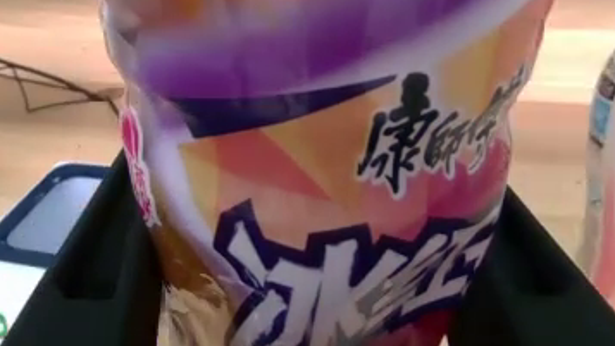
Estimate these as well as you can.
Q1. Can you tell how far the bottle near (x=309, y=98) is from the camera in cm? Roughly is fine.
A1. Around 6 cm.

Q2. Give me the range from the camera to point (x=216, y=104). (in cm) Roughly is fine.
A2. Around 7 cm.

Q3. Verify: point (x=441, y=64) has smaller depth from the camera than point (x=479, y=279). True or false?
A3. True.

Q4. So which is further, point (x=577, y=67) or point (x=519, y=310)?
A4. Point (x=577, y=67).

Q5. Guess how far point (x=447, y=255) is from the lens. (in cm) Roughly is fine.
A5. Around 8 cm.

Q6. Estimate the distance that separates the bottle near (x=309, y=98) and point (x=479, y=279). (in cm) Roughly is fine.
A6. Around 5 cm.

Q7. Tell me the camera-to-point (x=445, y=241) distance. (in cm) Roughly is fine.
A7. Around 8 cm.

